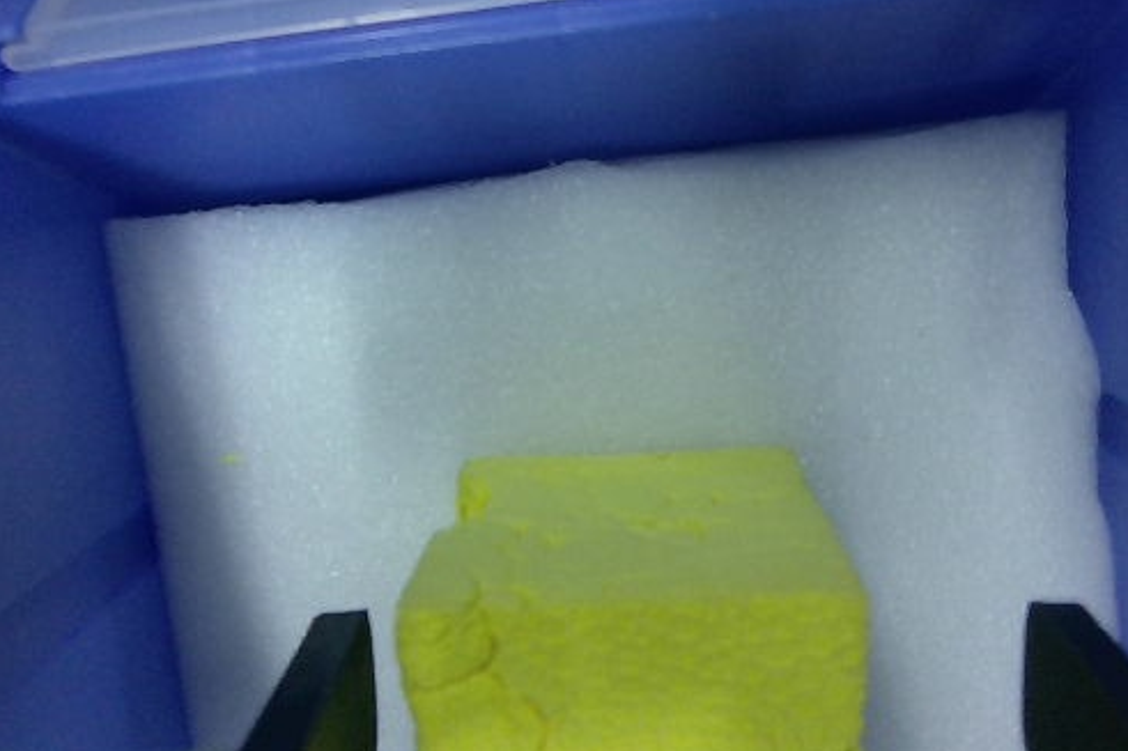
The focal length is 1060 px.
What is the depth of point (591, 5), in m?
0.15
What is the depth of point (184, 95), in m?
0.16
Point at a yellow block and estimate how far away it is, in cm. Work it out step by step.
Position in the image: (635, 628)
Edge pixels: (398, 624), (867, 624)
Apparent size = 867 - 398 = 469 px
Actual size ≈ 6.2 cm
Distance = focal length * actual size / apparent size = 1060 * 6.2 / 469 = 14.0 cm
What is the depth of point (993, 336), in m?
0.19
